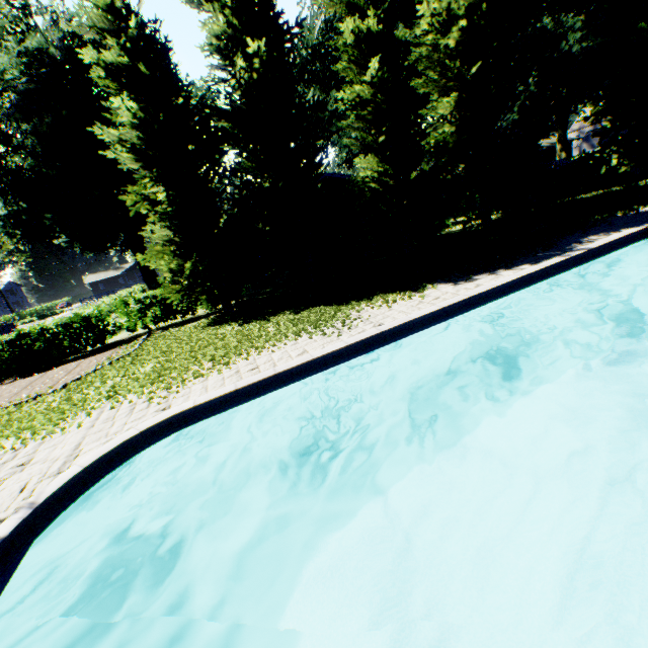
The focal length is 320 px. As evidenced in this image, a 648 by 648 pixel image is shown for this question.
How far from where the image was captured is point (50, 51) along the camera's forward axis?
2077 cm

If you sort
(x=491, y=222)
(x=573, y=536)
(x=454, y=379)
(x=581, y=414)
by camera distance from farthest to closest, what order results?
(x=491, y=222), (x=454, y=379), (x=581, y=414), (x=573, y=536)

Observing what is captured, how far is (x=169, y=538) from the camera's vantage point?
247 inches

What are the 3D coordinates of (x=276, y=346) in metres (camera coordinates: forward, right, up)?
(8.34, -1.21, -0.59)

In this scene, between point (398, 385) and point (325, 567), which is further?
point (398, 385)

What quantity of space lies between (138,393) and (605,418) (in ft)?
33.1

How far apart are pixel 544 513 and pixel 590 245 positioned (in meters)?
7.72

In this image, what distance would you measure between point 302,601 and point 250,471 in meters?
2.52

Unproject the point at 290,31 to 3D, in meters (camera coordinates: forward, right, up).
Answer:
(12.52, -1.31, 11.29)

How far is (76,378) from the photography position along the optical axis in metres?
10.4

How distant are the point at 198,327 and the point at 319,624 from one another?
10401mm

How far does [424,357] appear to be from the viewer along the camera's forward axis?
7.88 m

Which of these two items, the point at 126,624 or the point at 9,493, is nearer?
the point at 9,493

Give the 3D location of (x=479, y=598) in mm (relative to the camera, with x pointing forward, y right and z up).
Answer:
(4473, 2145, -3795)

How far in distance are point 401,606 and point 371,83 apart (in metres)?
17.6

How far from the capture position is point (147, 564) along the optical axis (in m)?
5.91

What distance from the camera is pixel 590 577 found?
14.1 feet

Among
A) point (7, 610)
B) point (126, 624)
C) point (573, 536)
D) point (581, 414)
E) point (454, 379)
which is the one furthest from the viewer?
point (454, 379)

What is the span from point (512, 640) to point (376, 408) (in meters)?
4.31

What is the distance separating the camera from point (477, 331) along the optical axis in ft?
27.1

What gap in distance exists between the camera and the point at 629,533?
15.1 ft

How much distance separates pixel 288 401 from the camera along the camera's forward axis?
6926 mm
